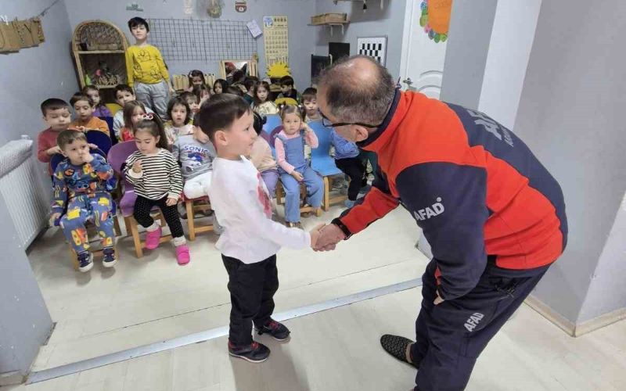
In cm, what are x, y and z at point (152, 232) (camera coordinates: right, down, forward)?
(-114, 26, 257)

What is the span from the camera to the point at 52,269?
2465 millimetres

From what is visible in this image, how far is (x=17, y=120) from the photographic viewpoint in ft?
9.36

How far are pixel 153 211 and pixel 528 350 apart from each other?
2551mm

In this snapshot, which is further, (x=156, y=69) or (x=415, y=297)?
(x=156, y=69)

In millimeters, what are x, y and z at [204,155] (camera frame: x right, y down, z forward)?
(-852, -317, 2844)

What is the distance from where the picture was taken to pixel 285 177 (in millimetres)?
2934

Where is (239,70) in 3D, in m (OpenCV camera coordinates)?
(-1.13, -1.90, 5.50)

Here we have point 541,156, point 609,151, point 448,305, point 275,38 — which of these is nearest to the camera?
point 448,305

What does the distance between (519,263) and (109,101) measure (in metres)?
5.50

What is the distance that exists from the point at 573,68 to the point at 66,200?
3.01 m

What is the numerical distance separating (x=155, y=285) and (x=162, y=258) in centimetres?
32

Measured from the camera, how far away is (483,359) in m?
1.74

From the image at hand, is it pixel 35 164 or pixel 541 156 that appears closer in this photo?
pixel 541 156

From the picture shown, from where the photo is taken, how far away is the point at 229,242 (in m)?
1.48

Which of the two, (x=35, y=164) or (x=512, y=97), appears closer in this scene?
(x=512, y=97)

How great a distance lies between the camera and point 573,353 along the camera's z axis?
1757 mm

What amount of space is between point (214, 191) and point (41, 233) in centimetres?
233

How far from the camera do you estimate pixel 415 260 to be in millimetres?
2512

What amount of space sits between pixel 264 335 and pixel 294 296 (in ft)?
1.17

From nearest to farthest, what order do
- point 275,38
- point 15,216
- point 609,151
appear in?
point 609,151 < point 15,216 < point 275,38

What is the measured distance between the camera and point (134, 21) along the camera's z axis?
4.21m

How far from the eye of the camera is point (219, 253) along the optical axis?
264cm
